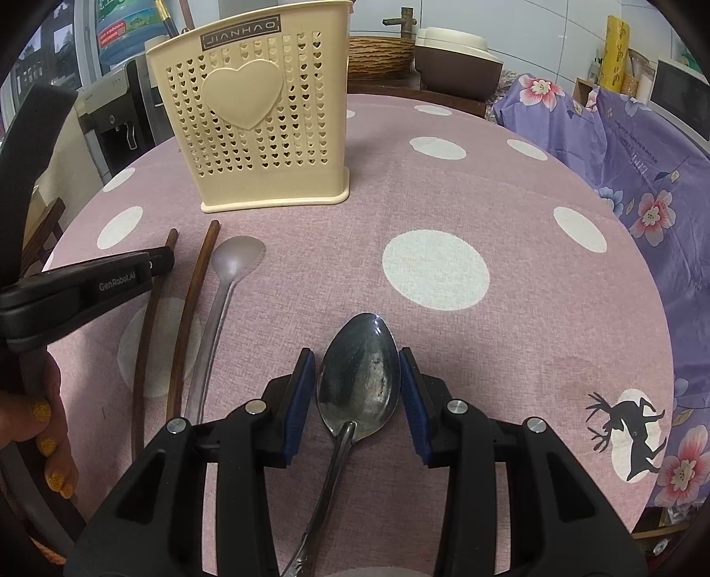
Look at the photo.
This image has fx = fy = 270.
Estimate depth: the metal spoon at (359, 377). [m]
0.105 m
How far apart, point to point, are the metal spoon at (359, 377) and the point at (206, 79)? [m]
0.198 m
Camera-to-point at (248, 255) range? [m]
0.169 m
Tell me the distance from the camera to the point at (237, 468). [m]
0.050 m
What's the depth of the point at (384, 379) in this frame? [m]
0.106 m
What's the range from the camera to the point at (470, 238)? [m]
0.186 m
